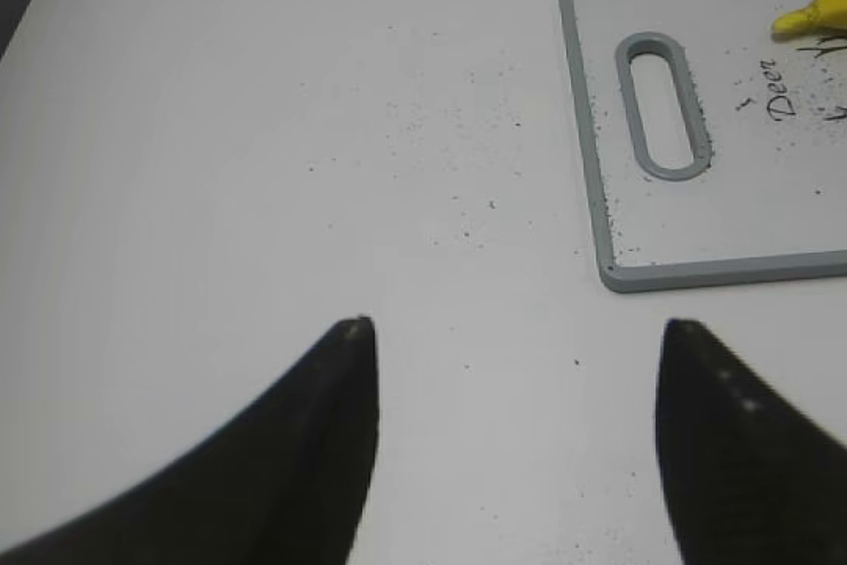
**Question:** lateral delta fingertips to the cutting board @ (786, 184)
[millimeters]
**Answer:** right: 139

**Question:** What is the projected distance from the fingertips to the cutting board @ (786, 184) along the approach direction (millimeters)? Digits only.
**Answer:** 264

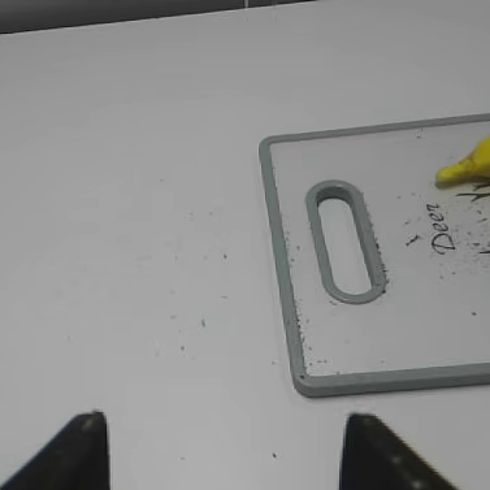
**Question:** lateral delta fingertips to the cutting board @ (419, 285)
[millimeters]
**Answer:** right: 125

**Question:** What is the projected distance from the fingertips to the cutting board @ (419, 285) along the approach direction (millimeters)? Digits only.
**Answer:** 278

